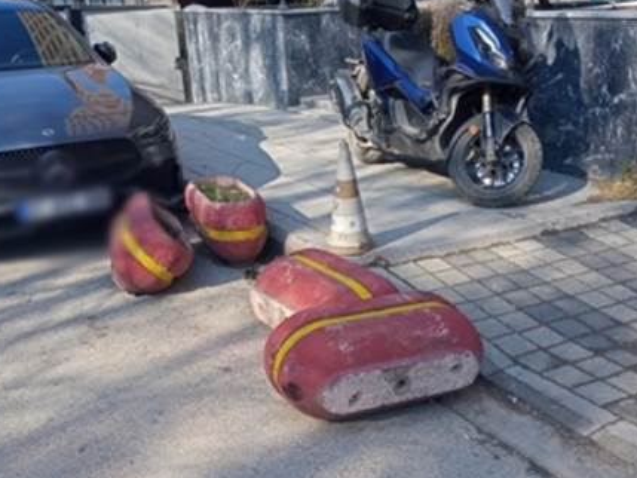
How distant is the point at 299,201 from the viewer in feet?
18.0

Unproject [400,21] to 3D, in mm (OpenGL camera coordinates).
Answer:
(611, 1628, -5590)

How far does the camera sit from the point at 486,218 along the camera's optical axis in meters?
4.93

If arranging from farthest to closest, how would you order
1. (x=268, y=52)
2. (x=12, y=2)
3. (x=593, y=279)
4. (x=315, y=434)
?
1. (x=268, y=52)
2. (x=12, y=2)
3. (x=593, y=279)
4. (x=315, y=434)

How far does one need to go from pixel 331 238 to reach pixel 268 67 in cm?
480

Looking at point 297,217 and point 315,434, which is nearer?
point 315,434

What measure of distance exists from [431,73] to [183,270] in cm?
257

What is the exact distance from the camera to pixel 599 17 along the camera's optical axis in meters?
5.29

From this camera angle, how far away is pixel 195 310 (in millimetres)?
4124

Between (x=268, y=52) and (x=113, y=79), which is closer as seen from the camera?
(x=113, y=79)

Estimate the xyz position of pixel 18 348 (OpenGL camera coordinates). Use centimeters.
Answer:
(-152, -55, -374)

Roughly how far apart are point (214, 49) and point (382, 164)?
3.89 m

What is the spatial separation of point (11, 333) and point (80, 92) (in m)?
1.81

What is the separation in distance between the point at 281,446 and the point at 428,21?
4542 millimetres

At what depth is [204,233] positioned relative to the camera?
4620 mm

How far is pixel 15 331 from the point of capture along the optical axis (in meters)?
3.91

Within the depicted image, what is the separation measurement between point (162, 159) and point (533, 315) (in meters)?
2.49

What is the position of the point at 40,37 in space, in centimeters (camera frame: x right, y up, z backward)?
(-218, 158, -578)

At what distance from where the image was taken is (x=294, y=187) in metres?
5.82

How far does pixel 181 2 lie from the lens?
11.0 metres

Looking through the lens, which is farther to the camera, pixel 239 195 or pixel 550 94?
pixel 550 94

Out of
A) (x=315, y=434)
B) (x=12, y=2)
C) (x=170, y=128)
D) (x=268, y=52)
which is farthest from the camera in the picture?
(x=268, y=52)

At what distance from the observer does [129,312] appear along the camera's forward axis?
4.11 m
